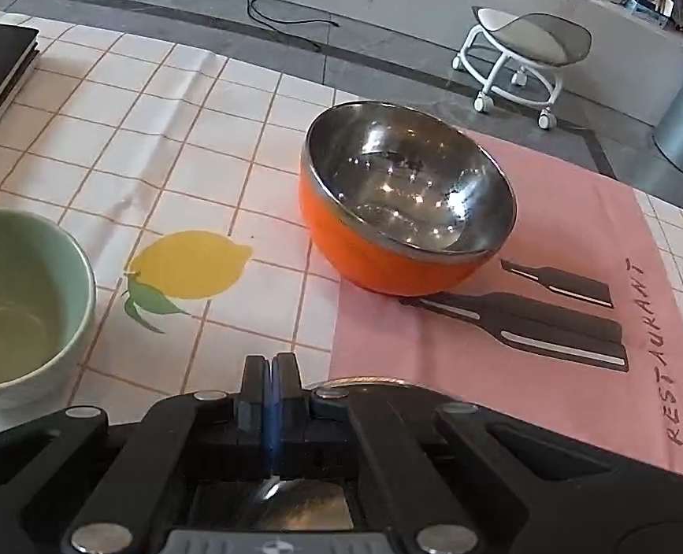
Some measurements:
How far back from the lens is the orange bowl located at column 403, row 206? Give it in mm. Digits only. 358
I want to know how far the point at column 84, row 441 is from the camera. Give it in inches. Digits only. 3.3
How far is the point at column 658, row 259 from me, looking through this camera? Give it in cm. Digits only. 48.7
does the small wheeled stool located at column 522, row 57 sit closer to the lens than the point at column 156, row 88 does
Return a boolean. false
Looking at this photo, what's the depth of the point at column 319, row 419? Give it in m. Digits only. 0.111
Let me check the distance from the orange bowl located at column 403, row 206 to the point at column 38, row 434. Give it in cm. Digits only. 29.6
